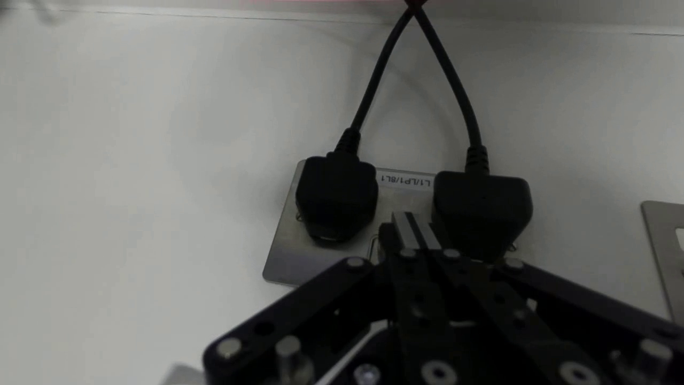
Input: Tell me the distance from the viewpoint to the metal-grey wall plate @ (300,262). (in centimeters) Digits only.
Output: 20.9
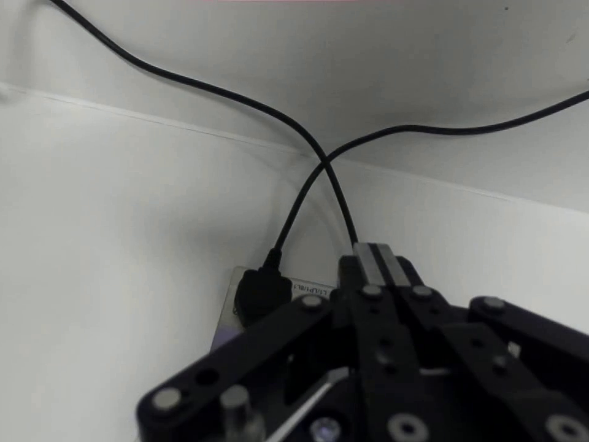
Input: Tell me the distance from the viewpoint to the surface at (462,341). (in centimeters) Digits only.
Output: 9.7
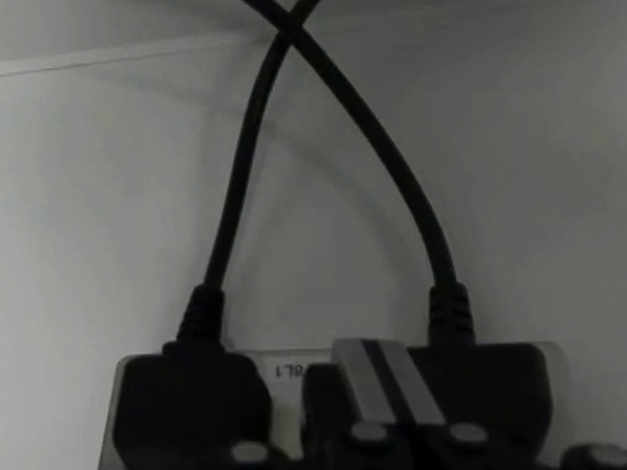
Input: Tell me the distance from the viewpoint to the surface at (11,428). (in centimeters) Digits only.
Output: 27.7
